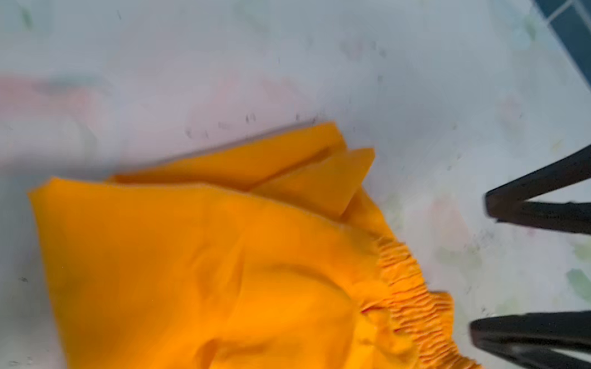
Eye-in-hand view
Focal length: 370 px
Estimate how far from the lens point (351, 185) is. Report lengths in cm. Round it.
About 27 centimetres.
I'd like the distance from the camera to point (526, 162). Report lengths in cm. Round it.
About 46 centimetres.
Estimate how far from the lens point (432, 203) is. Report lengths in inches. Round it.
About 15 inches.
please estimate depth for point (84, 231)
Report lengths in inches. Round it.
About 7 inches.
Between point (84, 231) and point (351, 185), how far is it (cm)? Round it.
About 17 centimetres.
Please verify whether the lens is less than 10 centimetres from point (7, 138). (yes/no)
No.
